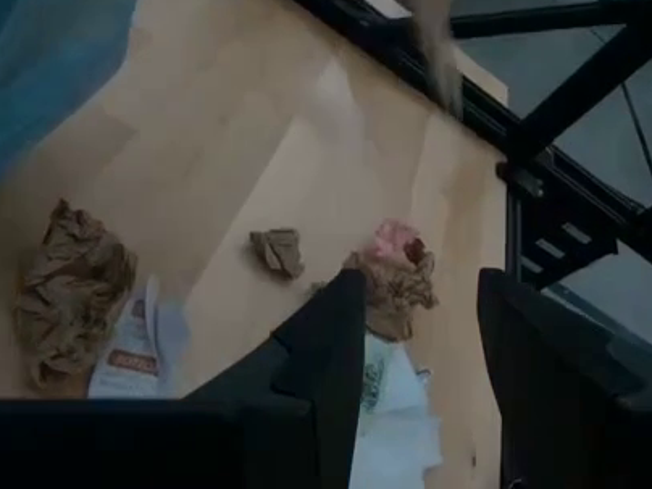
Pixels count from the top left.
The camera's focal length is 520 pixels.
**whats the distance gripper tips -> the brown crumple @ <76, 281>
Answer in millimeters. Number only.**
228

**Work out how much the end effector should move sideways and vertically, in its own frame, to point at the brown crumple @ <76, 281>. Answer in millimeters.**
164 left and 73 down

